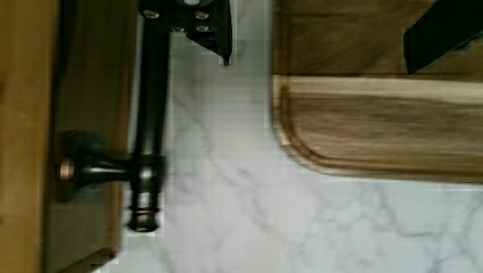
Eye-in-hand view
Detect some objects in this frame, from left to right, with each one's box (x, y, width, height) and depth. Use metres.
1. wooden drawer: [0, 0, 137, 273], 0.228 m
2. dark bronze drawer handle: [56, 0, 176, 232], 0.244 m
3. wooden cutting board: [272, 0, 211, 182], 0.314 m

